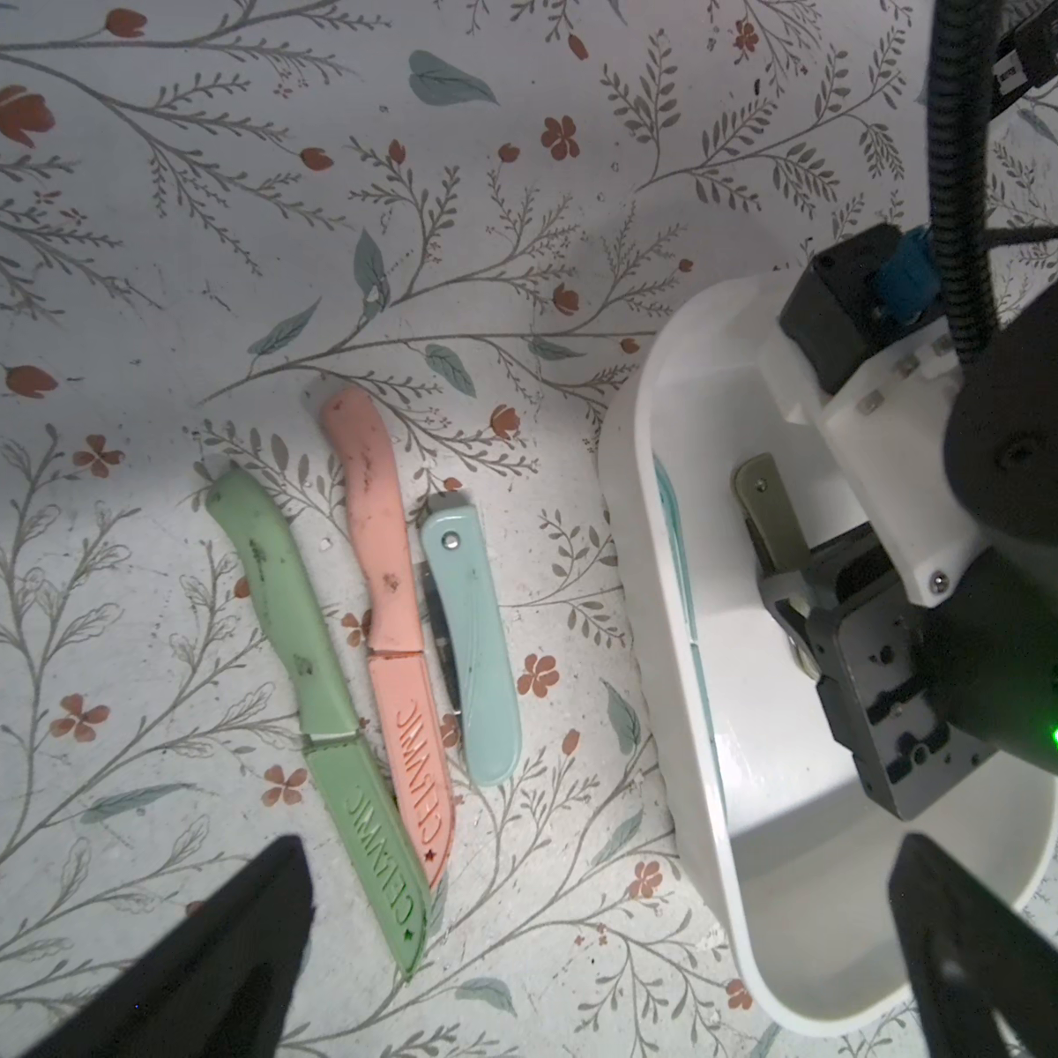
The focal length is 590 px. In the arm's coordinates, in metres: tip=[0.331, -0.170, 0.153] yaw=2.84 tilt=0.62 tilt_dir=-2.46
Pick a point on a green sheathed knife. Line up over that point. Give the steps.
Green sheathed knife: pixel (310, 659)
Where the gripper would land: (468, 693)
Error right in the image ≈ -0.051 m
Error up in the image ≈ 0.015 m
Image right, in the arm's axes = (cos(yaw), sin(yaw)) = (cos(2.84), sin(2.84)) = (-0.955, 0.297)
Image up, in the arm's axes = (-sin(yaw), cos(yaw)) = (-0.297, -0.955)
Move = error right * image right + error up * image up = -0.051 * (-0.955, 0.297) + 0.015 * (-0.297, -0.955) = (0.044, -0.029) m
New position = tip + move = (0.331, -0.170) + (0.044, -0.029) = (0.375, -0.199) m
Length of the move = sqrt(0.044^2 + (-0.029)^2) = 0.053 m
Already lined up (within 0.02 m)? 0.053 >= 0.02, so no
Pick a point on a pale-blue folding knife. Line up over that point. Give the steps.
Pale-blue folding knife: pixel (466, 642)
Where the gripper would land: (468, 693)
Error right in the image ≈ 0.000 m
Error up in the image ≈ 0.017 m
Image right, in the arm's axes = (cos(yaw), sin(yaw)) = (cos(2.84), sin(2.84)) = (-0.955, 0.297)
Image up, in the arm's axes = (-sin(yaw), cos(yaw)) = (-0.297, -0.955)
Move = error right * image right + error up * image up = 0.000 * (-0.955, 0.297) + 0.017 * (-0.297, -0.955) = (-0.005, -0.016) m
New position = tip + move = (0.331, -0.170) + (-0.005, -0.016) = (0.326, -0.186) m
Length of the move = sqrt((-0.005)^2 + (-0.016)^2) = 0.017 m
Already lined up (within 0.02 m)? 0.017 < 0.02, so yes
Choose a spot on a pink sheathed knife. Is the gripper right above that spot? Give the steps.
Pink sheathed knife: pixel (383, 586)
Where the gripper would land: (468, 693)
Error right in the image ≈ -0.028 m
Error up in the image ≈ 0.036 m
Image right, in the arm's axes = (cos(yaw), sin(yaw)) = (cos(2.84), sin(2.84)) = (-0.955, 0.297)
Image up, in the arm's axes = (-sin(yaw), cos(yaw)) = (-0.297, -0.955)
Move = error right * image right + error up * image up = -0.028 * (-0.955, 0.297) + 0.036 * (-0.297, -0.955) = (0.016, -0.043) m
New position = tip + move = (0.331, -0.170) + (0.016, -0.043) = (0.347, -0.213) m
Length of the move = sqrt(0.016^2 + (-0.043)^2) = 0.046 m
Lined up (within 0.02 m)? 0.046 >= 0.02, so no
